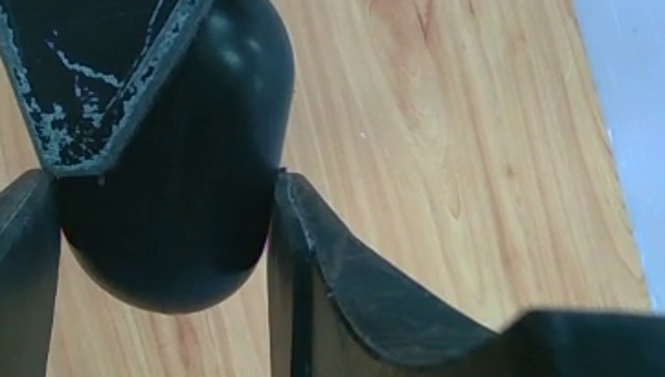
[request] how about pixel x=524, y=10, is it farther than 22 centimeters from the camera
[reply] Yes.
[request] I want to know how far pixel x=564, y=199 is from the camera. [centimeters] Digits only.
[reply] 55.0
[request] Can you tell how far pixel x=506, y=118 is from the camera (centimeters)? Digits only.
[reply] 52.5
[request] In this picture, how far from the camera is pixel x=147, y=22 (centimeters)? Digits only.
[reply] 10.3
